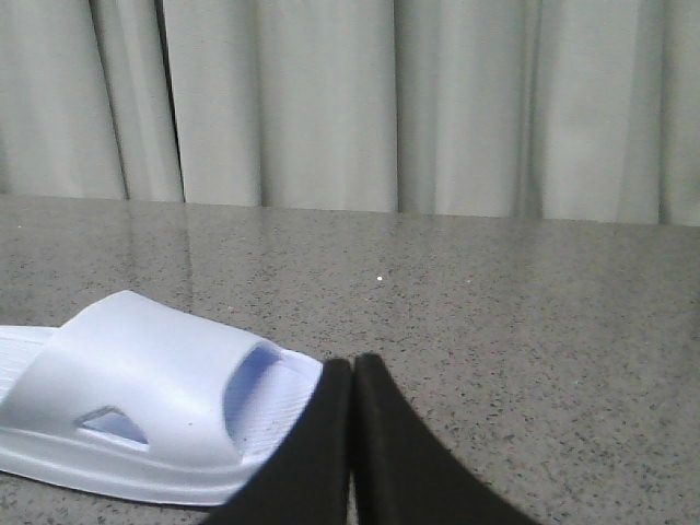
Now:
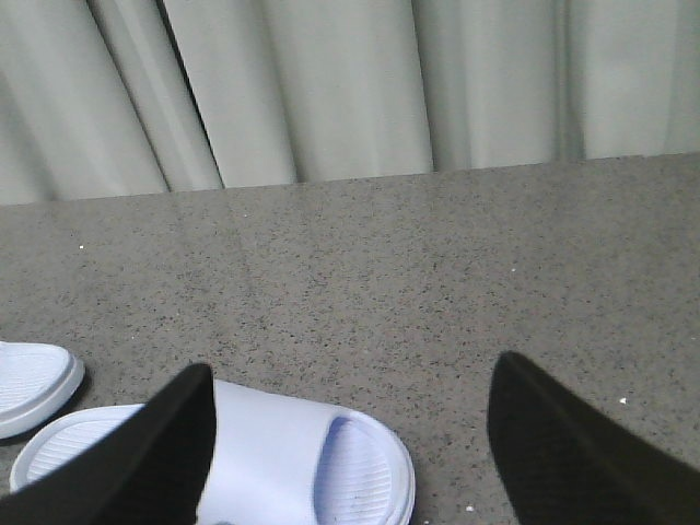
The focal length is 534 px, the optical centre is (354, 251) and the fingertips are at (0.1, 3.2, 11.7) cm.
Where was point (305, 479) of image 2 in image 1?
[216, 385]
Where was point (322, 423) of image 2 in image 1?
[241, 346]
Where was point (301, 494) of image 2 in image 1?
[210, 398]
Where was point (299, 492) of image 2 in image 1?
[208, 395]
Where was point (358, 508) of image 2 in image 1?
[273, 430]
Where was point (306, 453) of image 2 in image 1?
[219, 365]
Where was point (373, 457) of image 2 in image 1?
[298, 390]
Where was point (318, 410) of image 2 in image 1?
[239, 334]
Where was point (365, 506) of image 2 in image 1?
[281, 429]
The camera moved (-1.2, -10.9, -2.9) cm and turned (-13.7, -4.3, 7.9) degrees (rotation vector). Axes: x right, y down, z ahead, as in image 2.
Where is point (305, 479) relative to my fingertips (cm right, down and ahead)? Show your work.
Same point in image 1: (216, 385)
Lens distortion: small
Without the rotation = (216, 385) rotated by (13.7, 4.3, -7.9) degrees = (272, 268)
Disparity in y = 268 - 479 = -211 px
Pixels from centre = 268 - 251 = 17 px
Depth = (focal length * move down - pixels from centre * move ahead) / disparity = (534 * (-10.9) - 17 * (-2.9)) / (-211) = (-5820.6 - (-49.3)) / (-211) = -5771.3 / (-211) = 27.4 cm
Right of the camera = (x - centre x) * depth / focal length = (305 - 354) * 27.4 / 534 = -2.5 cm
Down from the camera = (y - centre y) * depth / focal length = (479 - 251) * 27.4 / 534 = 11.7 cm
Offset = (right, down, depth) - fingertips = (-2.5, 11.7, 27.4) - (0.1, 3.2, 11.7) = (-2.6, 8.5, 15.7) cm
Would the fingertips close on that exact spot? no
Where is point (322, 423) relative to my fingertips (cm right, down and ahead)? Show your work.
Same point in image 1: (241, 346)
Lens distortion: small
Without the rotation = (241, 346) rotated by (13.7, 4.3, -7.9) degrees = (289, 229)
Disparity in y = 229 - 423 = -194 px
Pixels from centre = 229 - 251 = -22 px
Depth = (focal length * move down - pixels from centre * move ahead) / disparity = (534 * (-10.9) - (-22) * (-2.9)) / (-194) = (-5820.6 - 63.8) / (-194) = -5884.4 / (-194) = 30.3 cm
Right of the camera = (x - centre x) * depth / focal length = (322 - 354) * 30.3 / 534 = -1.8 cm
Down from the camera = (y - centre y) * depth / focal length = (423 - 251) * 30.3 / 534 = 9.8 cm
Offset = (right, down, depth) - fingertips = (-1.8, 9.8, 30.3) - (0.1, 3.2, 11.7) = (-1.9, 6.6, 18.6) cm
Would the fingertips close on that exact spot? no
